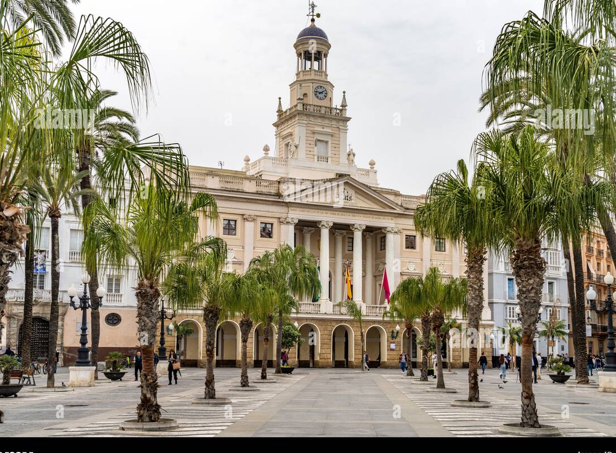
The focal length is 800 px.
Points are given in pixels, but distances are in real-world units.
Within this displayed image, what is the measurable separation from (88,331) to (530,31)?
58.1 m

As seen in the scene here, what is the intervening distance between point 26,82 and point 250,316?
2640 cm

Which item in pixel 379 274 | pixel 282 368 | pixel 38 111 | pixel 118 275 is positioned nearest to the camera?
pixel 38 111

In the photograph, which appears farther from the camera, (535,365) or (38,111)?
(535,365)

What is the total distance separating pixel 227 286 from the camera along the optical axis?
2898 centimetres

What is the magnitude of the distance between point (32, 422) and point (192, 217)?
6619mm

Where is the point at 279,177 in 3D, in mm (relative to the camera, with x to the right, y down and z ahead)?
(-2638, -4566, 74792)

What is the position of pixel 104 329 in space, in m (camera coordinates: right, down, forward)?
(-16.17, 8.19, 63.50)

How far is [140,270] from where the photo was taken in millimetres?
19884

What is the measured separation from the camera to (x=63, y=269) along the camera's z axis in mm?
64075

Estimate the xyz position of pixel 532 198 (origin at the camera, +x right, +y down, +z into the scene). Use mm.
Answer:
(5163, -641, 18304)

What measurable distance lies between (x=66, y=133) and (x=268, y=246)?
59.2 metres

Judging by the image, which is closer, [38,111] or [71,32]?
[38,111]

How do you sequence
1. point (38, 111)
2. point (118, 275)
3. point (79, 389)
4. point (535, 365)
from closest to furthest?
point (38, 111), point (118, 275), point (79, 389), point (535, 365)

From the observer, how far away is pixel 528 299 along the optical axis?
18.7 m

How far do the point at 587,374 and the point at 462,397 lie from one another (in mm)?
14628

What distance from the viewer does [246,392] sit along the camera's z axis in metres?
33.3

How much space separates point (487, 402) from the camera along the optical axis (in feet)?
91.3

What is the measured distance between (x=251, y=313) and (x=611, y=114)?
2605 centimetres

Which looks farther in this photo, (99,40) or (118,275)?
(118,275)

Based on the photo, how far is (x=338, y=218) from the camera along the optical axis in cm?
7435

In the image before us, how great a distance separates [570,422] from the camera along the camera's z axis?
21161 millimetres

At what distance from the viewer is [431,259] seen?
79142 mm
